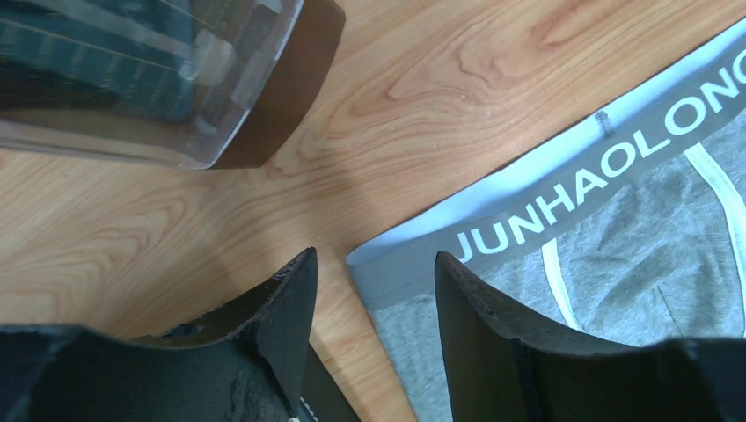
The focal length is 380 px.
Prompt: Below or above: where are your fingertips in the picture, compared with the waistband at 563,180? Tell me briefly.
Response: In the picture, the fingertips are below the waistband at 563,180.

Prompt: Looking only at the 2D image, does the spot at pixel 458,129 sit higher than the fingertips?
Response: Yes.

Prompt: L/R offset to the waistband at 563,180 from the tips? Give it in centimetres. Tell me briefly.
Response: 10.4 centimetres to the right.

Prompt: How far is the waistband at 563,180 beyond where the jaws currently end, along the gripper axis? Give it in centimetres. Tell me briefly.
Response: Still 6.8 centimetres.

